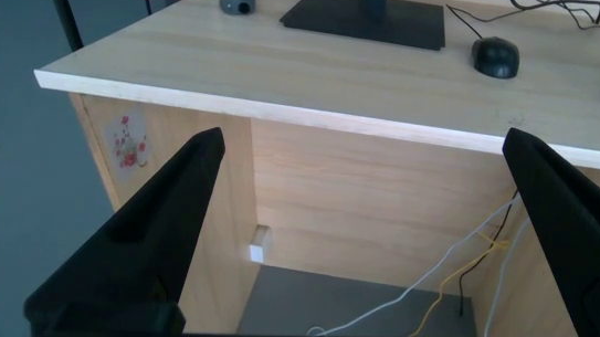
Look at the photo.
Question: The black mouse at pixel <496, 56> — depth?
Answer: Close to 42.1 cm.

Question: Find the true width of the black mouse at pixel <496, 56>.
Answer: I'd say 5.2 cm.

